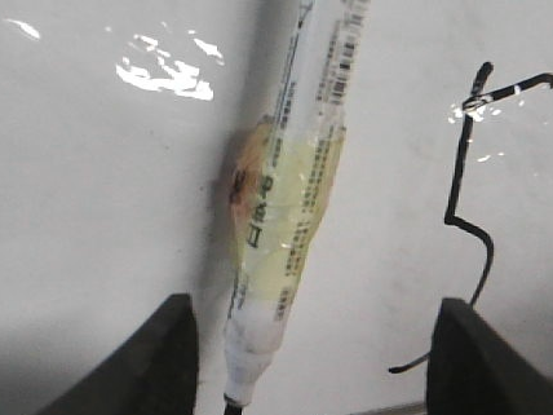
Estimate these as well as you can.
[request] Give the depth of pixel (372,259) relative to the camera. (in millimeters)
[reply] 202 millimeters
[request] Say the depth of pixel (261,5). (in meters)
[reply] 0.152 meters
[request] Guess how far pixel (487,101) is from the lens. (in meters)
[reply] 0.198 meters
